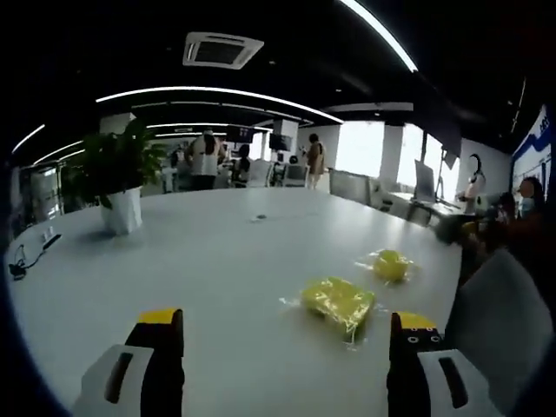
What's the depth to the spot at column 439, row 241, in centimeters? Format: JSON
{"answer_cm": 57.6}
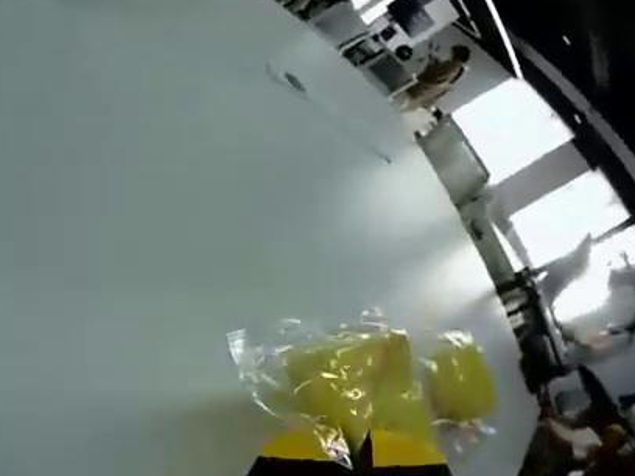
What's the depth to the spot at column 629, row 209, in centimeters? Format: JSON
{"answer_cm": 282.1}
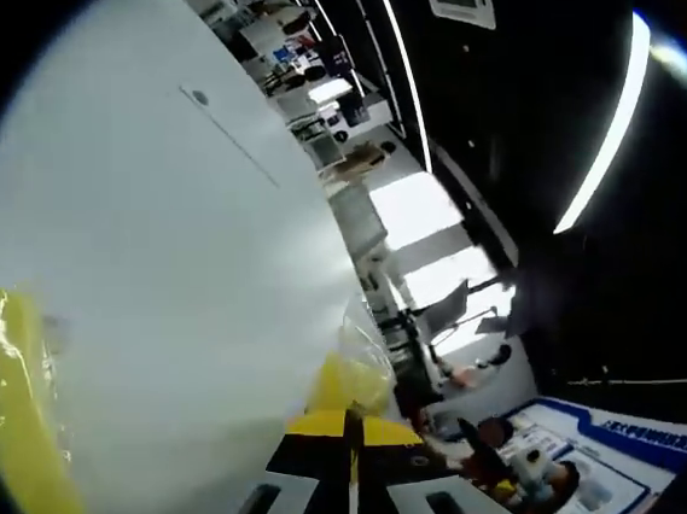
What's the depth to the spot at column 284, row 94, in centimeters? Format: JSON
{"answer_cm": 196.7}
